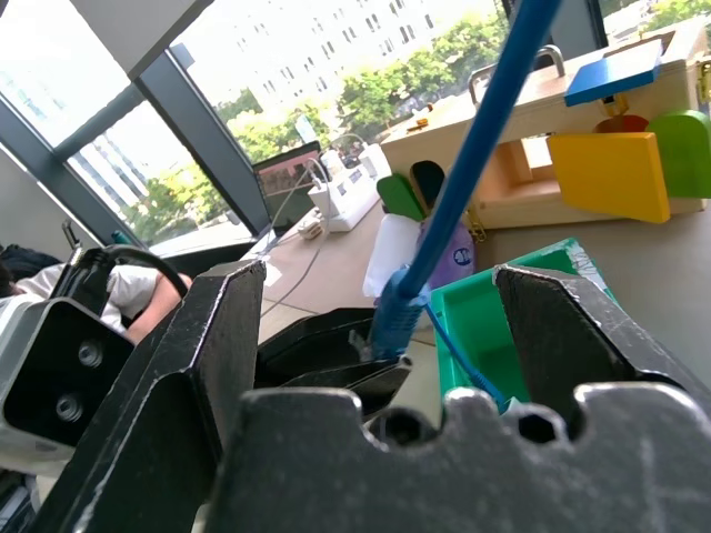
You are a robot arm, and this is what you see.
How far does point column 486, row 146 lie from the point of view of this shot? 7.1 cm.
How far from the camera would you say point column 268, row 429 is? 5.1 cm.
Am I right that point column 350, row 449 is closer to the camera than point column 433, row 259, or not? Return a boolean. True
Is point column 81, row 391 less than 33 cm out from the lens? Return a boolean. True
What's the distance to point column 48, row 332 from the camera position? 13.4 cm.
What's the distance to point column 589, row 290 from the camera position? 7.5 cm.
